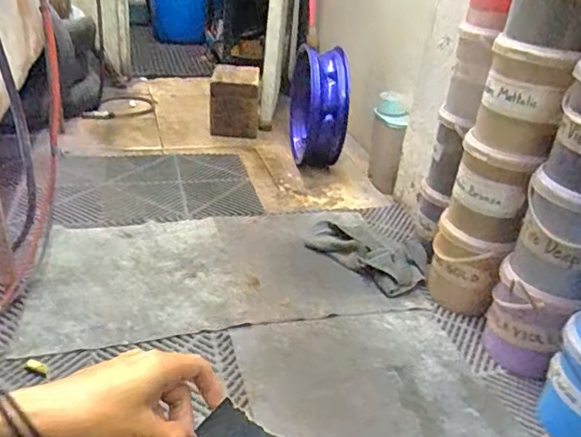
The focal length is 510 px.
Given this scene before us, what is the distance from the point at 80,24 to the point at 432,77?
120.7 cm

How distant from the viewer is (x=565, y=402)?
74.4 cm

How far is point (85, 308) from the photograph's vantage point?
90.9 centimetres

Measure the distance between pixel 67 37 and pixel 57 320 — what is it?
3.795 ft

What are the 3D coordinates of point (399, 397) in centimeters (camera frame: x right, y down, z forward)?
(17.2, 28.2, 80.4)

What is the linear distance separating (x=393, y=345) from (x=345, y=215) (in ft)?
1.510

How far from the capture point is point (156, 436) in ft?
1.187

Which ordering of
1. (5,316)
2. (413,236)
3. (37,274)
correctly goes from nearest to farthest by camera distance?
1. (5,316)
2. (37,274)
3. (413,236)

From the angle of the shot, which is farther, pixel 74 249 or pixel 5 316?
pixel 74 249

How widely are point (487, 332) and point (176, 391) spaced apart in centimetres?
71.6

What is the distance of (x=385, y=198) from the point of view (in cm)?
144.7

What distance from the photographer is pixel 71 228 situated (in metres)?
1.139

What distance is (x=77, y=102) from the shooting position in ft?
5.903

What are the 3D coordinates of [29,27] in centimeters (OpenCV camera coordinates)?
(-55.0, -40.1, 107.2)

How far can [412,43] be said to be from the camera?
163.2 centimetres

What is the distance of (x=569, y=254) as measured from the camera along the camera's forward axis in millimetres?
763

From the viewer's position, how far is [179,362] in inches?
15.58

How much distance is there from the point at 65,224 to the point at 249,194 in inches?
18.14

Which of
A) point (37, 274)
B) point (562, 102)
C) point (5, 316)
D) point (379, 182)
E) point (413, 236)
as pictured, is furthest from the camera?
point (379, 182)

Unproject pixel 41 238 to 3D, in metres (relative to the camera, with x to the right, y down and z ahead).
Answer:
(-0.477, 0.038, 0.975)

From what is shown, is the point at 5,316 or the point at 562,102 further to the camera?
the point at 5,316

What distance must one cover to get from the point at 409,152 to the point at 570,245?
2.087 ft

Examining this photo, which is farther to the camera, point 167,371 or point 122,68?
point 122,68
